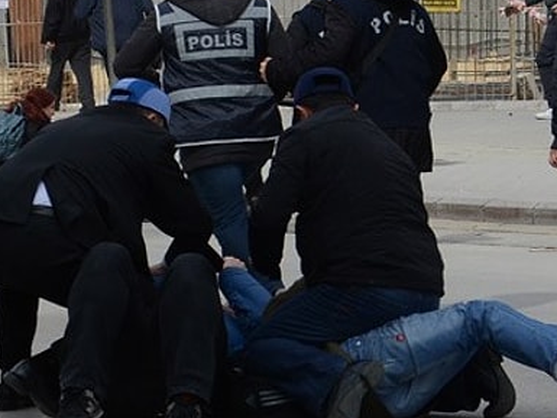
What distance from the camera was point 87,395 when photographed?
7.00 metres

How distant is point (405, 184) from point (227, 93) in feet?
6.63

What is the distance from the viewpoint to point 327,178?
7.26m

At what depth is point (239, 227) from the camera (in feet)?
30.3

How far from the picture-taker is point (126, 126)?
731cm

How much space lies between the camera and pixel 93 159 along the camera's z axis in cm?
719

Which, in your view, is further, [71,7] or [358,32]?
[71,7]

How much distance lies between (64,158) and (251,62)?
213 centimetres

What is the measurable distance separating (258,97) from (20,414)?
82.2 inches

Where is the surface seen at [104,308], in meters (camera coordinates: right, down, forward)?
(-0.57, 0.33, 6.89)

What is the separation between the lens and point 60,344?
286 inches

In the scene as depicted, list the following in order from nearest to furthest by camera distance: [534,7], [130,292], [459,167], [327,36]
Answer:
[130,292] < [327,36] < [459,167] < [534,7]

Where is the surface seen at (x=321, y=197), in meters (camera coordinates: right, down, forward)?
(0.15, -0.04, 7.25)

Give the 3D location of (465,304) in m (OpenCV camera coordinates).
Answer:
(0.64, 0.33, 7.17)

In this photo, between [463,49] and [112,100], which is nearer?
[112,100]

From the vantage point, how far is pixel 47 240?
7.07m

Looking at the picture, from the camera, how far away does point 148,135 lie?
23.9ft

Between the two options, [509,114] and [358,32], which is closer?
[358,32]

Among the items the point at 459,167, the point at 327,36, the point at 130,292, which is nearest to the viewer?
the point at 130,292

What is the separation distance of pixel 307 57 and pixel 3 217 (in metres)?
2.28

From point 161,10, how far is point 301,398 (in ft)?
8.44

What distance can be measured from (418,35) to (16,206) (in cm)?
276

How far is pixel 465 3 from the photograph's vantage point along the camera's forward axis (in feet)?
84.3
